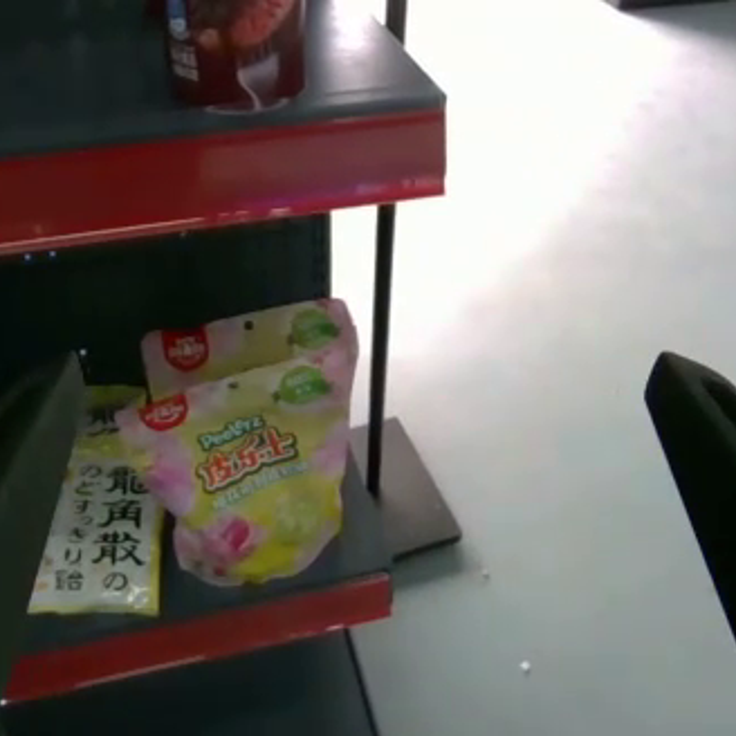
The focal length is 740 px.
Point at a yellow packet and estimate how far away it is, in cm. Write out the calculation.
Position in the image: (241, 440)
Opposite edges: (164, 502), (345, 451)
Span in the image = sqrt((345 - 164)**2 + (502 - 451)**2) = 188 px
Actual span ~ 15.5 cm
Depth = focal length * actual span / span in the image = 740 * 15.5 / 188 = 61.0 cm
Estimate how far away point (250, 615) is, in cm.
65.8
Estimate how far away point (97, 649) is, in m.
0.633
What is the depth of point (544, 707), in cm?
117.8
